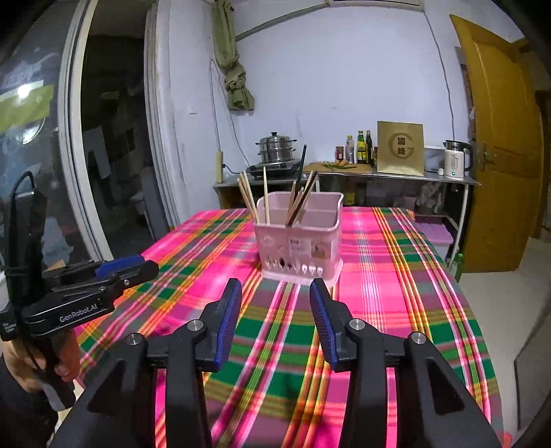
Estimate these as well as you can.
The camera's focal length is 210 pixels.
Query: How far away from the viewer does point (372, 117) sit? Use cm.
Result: 131.1 cm
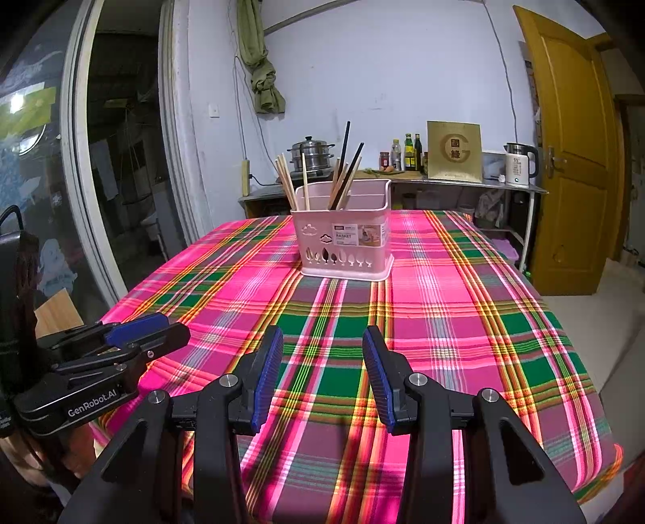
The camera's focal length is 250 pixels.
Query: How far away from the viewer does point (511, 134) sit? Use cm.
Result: 110.9 cm
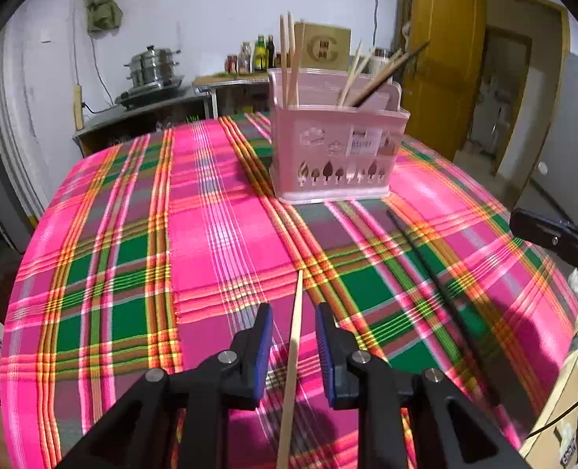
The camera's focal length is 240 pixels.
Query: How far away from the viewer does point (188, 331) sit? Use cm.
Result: 15.6 cm
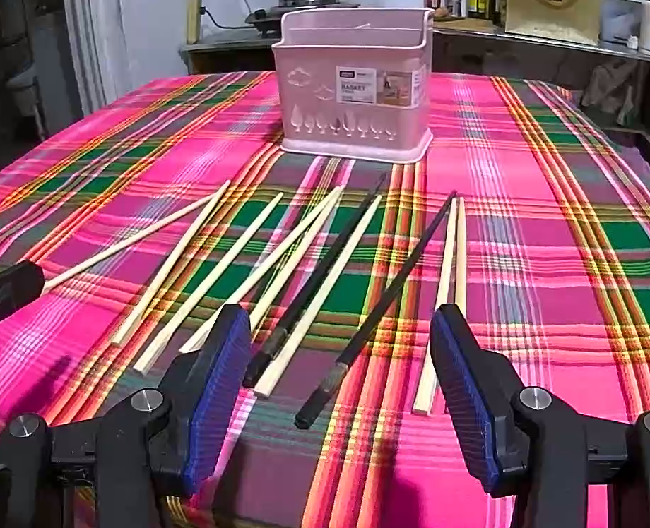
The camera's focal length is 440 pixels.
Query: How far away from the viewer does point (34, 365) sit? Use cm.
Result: 21.1 cm
